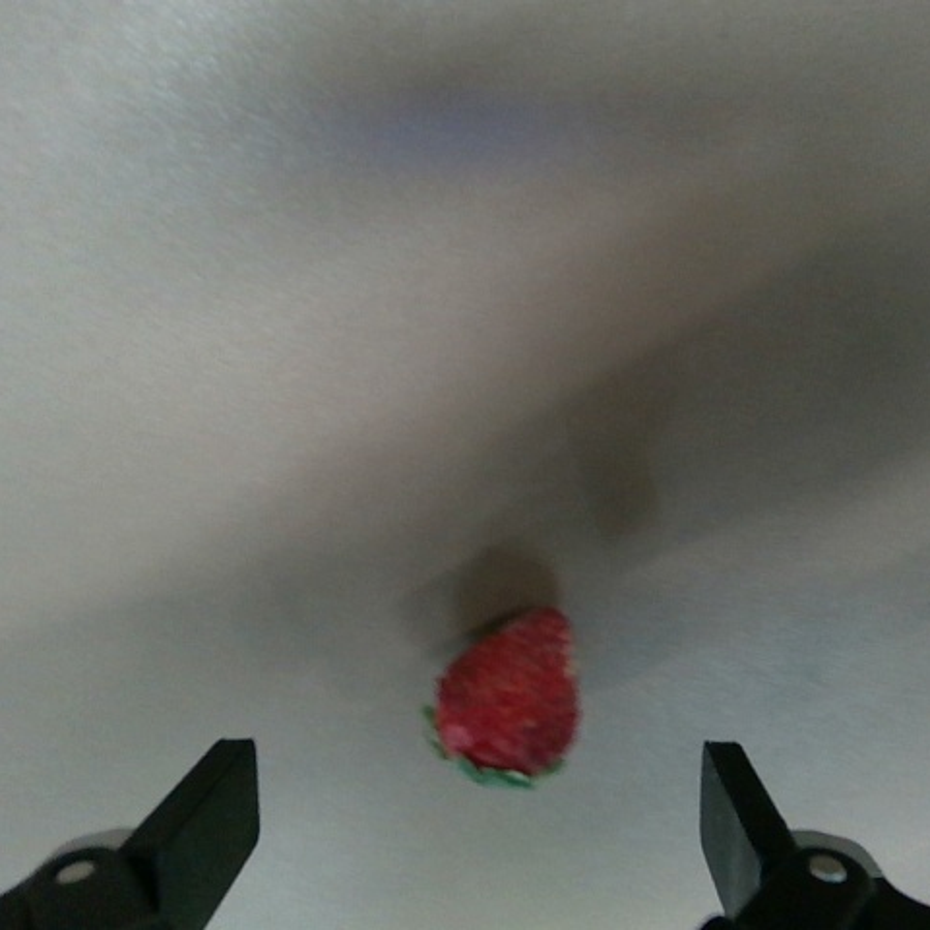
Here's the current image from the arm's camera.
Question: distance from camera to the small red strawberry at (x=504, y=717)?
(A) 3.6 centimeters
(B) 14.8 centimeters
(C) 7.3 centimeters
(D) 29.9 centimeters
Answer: (B)

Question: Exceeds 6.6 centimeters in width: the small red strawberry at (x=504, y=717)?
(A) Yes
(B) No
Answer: (B)

